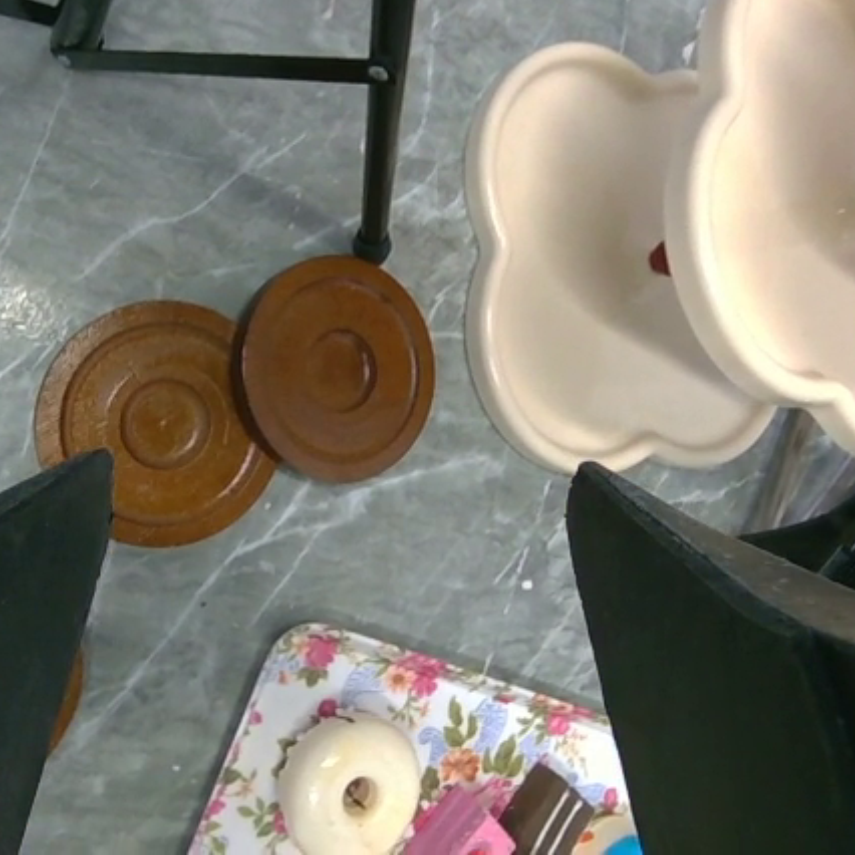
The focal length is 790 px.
Question: What's the approach-axis offset to the black tripod leg from the fingertips? Answer in inches.
Answer: About 6 inches.

Question: For alignment with the floral tray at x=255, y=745, what lateral step should the arm take? Answer in inches.
Answer: 2 inches left.

Question: To get my fingers lined up with the cream tiered stand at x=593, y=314, which way and how far do I move sideways? Answer in inches.
Answer: 5 inches right.

Question: The distance from the gripper fingertips to the white doughnut is what? Answer in inches.
Answer: About 12 inches.

Question: Should you shift left or right to be lined up with the black tripod leg?
Answer: Right.

